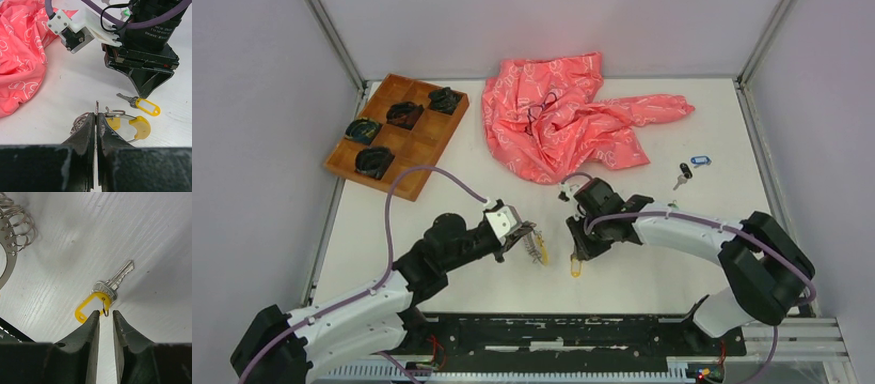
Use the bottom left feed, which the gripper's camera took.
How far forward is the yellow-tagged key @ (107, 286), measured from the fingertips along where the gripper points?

About 0.023 m along the axis.

